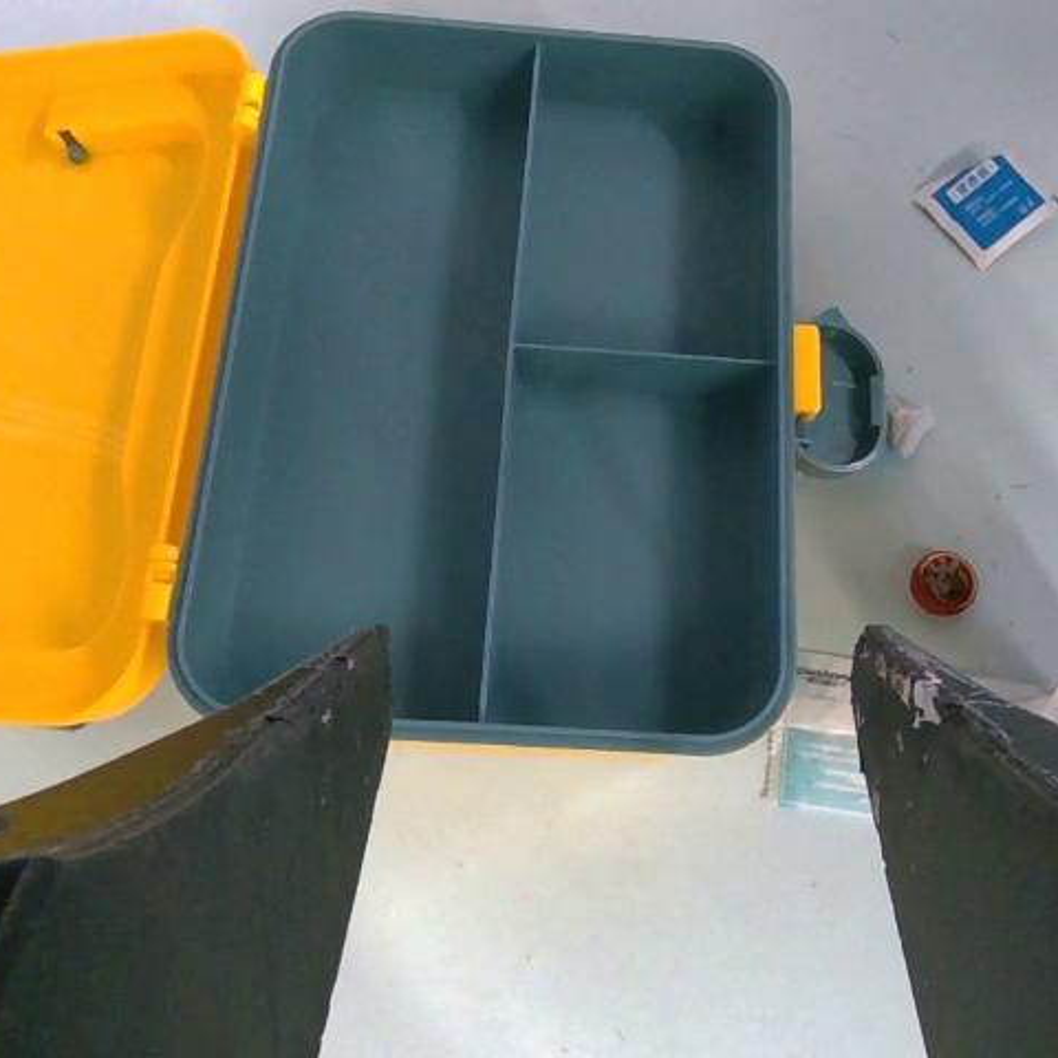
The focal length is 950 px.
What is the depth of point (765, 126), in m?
0.291
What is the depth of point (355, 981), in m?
0.328
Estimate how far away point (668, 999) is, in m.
0.334
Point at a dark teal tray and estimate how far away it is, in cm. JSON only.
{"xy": [494, 468], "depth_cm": 26.4}
